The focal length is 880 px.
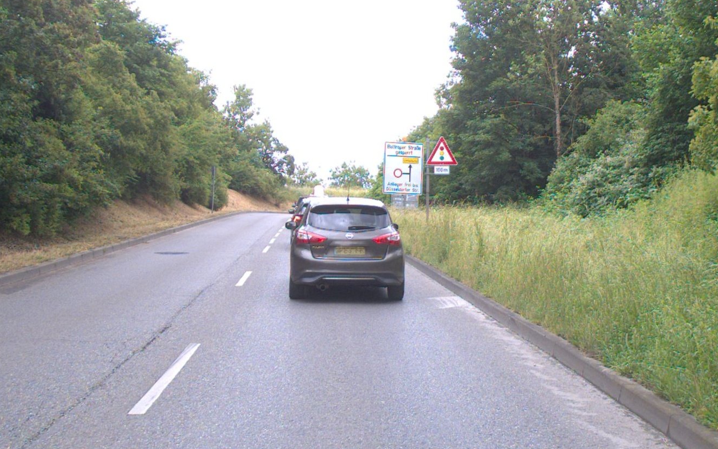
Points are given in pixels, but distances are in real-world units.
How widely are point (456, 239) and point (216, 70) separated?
37233 millimetres

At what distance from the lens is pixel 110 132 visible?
26040mm

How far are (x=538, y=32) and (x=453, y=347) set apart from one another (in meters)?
38.1

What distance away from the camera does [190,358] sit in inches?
340

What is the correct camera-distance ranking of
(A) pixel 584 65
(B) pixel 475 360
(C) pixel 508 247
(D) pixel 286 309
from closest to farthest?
1. (B) pixel 475 360
2. (D) pixel 286 309
3. (C) pixel 508 247
4. (A) pixel 584 65

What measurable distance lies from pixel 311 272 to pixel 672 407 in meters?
7.45

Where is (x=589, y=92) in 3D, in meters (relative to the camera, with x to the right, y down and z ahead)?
(11.19, -6.12, 41.73)

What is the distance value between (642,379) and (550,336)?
7.82ft

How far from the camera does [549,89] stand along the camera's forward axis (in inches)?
1672

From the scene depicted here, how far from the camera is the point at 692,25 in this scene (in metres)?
23.7

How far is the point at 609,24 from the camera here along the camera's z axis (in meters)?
47.2

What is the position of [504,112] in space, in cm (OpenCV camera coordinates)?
(750, -546, 4462)

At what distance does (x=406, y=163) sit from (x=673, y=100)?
1153 centimetres

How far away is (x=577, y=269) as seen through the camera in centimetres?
981

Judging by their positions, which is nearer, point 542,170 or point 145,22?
point 145,22

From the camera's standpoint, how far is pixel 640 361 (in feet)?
23.2

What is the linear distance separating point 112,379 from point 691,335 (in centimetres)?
475

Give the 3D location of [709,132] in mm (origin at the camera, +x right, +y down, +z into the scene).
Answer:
(4099, -1022, 9976)

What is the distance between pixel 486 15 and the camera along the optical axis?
143ft

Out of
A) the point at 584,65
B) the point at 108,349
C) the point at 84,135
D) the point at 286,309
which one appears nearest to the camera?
the point at 108,349

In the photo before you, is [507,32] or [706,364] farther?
[507,32]

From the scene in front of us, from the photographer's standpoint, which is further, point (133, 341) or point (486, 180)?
point (486, 180)

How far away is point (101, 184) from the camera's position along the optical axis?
83.3 feet
